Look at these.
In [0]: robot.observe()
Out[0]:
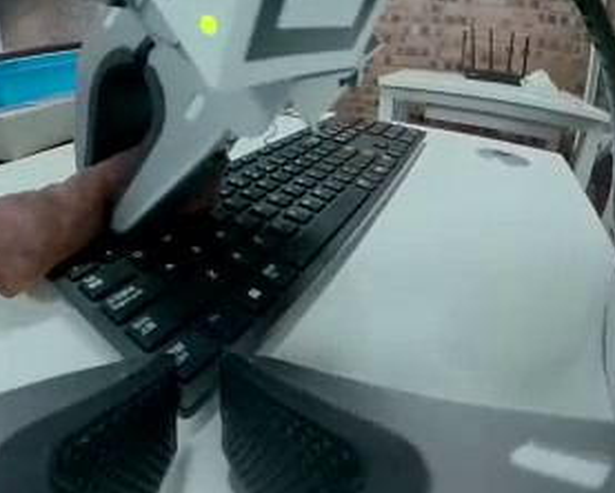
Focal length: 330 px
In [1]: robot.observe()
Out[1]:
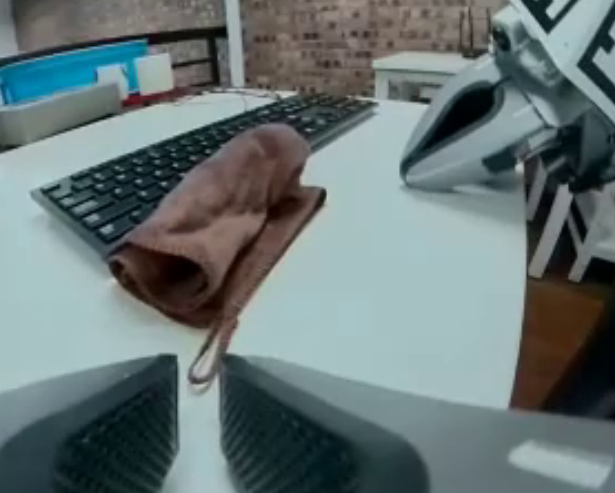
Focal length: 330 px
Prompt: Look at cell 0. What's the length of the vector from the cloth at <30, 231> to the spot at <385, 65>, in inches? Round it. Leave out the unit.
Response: 82

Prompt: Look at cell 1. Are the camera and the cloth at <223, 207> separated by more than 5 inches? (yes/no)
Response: yes

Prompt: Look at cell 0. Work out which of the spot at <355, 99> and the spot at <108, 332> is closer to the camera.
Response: spot at <108, 332>

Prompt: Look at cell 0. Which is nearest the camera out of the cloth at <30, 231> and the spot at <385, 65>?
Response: cloth at <30, 231>

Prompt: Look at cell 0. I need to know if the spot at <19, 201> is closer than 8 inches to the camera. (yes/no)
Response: yes

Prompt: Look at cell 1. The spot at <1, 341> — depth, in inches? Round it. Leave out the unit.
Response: 5

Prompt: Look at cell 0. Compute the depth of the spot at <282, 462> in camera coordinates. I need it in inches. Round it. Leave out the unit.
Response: 3

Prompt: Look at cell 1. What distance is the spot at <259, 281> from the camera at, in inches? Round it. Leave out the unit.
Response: 7

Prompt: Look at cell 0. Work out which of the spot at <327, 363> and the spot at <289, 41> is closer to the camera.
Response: spot at <289, 41>

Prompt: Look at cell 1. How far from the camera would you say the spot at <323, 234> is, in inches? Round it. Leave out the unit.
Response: 8

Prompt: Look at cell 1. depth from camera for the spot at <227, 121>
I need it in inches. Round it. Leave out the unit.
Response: 14

